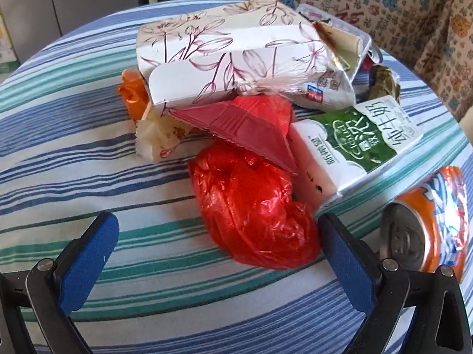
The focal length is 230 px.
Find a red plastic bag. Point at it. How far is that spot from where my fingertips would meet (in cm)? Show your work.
Where the fingertips would meet: pixel (216, 209), depth ≈ 13.1 cm
Red plastic bag: pixel (243, 194), depth ≈ 9.7 cm
Forward = object depth - fingertip depth = 9.7 - 13.1 = -3.4 cm
Right of the fingertips ≈ 1.1 cm
Down from the fingertips ≈ -1.5 cm
Distance = √(forward² + right² + down²) = √((-3.4)² + 1.1² + (-1.5)²) = 3.9 cm
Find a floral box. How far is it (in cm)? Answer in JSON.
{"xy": [192, 59], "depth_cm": 10.7}
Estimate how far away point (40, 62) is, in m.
0.196
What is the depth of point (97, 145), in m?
0.140
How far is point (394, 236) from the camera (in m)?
0.088
